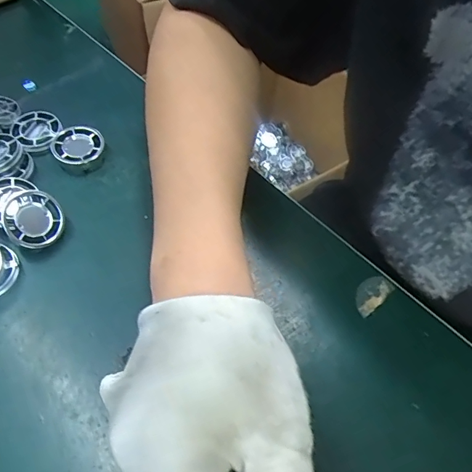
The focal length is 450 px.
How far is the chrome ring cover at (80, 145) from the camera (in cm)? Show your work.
Opposite edges: (50, 146), (105, 146)
Real size ≈ 4.2 cm
Size in the image = 105 − 50 = 55 px
Distance from the camera = focal length × real size / size in the image = 450 × 4.2 / 55 = 34.4 cm
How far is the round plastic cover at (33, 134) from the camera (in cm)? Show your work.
Opposite edges: (50, 112), (25, 150)
Real size ≈ 3.6 cm
Size in the image = √((50 − 25)² + (150 − 112)²) = 45 px
Distance from the camera = focal length × real size / size in the image = 450 × 3.6 / 45 = 36.0 cm
